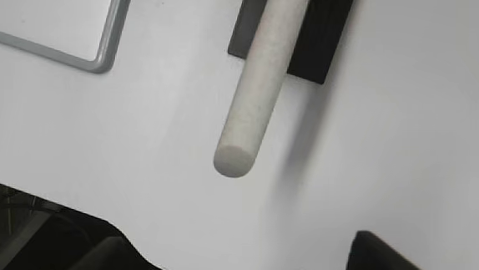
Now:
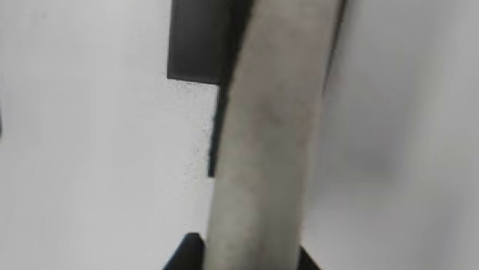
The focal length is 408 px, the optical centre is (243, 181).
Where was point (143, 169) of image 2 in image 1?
[195, 110]
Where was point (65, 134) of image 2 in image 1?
[152, 76]
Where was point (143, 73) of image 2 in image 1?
[212, 46]
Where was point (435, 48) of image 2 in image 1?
[395, 62]
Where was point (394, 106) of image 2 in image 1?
[367, 96]
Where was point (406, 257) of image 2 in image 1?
[368, 216]
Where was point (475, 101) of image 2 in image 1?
[420, 102]
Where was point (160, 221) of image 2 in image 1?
[196, 153]
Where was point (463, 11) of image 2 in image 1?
[414, 42]
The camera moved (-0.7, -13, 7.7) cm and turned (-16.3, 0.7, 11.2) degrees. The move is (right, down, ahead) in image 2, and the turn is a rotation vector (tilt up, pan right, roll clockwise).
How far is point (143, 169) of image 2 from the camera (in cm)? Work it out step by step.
Same point in image 1: (195, 110)
Lens distortion: small
Corrected for the turn = (195, 110) rotated by (16.3, -0.7, -11.2) degrees = (159, -6)
Shift in y = -6 - 169 = -175 px
Pixels from centre = -6 - 181 = -187 px
Depth = (focal length * move down - pixels from centre * move ahead) / shift = (408 * (-13) - (-187) * 7.7) / (-175) = (-5304 - (-1439.9)) / (-175) = -3864.1 / (-175) = 22.1 cm
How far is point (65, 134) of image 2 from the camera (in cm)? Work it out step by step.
Same point in image 1: (152, 76)
Lens distortion: small
Corrected for the turn = (152, 76) rotated by (16.3, -0.7, -11.2) degrees = (102, -37)
Shift in y = -37 - 134 = -171 px
Pixels from centre = -37 - 181 = -218 px
Depth = (focal length * move down - pixels from centre * move ahead) / shift = (408 * (-13) - (-218) * 7.7) / (-171) = (-5304 - (-1678.6)) / (-171) = -3625.4 / (-171) = 21.2 cm
